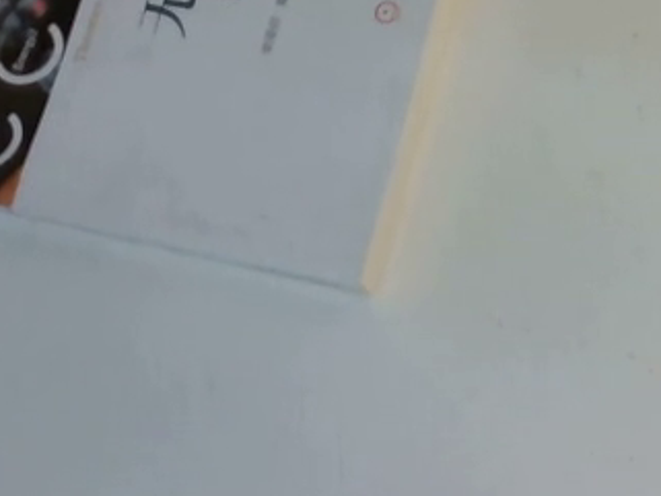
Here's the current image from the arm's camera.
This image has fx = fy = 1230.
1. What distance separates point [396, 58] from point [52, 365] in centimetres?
12.4 cm
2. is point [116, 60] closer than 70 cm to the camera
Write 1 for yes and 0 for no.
1
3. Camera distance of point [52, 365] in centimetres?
34.0 cm
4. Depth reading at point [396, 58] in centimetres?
32.8 cm
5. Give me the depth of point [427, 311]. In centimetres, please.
31.4 cm
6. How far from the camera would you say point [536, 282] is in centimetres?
30.8 cm
